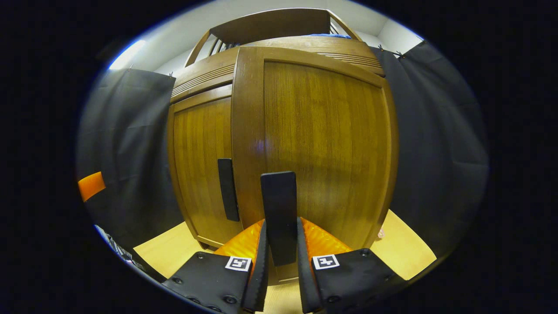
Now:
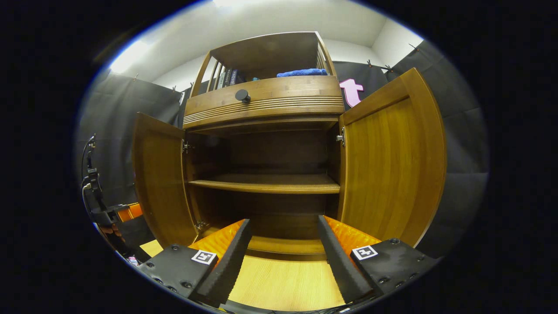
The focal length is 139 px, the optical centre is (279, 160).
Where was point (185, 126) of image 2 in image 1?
[172, 99]
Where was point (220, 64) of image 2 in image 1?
[220, 41]
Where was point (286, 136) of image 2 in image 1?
hidden
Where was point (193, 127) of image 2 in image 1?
[182, 97]
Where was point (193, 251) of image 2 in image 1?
on the gripper
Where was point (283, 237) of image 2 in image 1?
hidden
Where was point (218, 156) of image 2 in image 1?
hidden
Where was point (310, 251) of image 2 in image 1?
hidden
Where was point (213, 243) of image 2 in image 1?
on the gripper
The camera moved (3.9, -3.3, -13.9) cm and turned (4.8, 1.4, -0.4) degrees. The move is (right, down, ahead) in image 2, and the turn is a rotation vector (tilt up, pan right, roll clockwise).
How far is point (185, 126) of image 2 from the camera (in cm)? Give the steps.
In image 1: (172, 99)
Lens distortion: too large to triangulate
Estimated depth ~ 43.6 cm
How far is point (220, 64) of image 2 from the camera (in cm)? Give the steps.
In image 1: (220, 41)
Lens distortion: too large to triangulate
Estimated depth ~ 63.3 cm
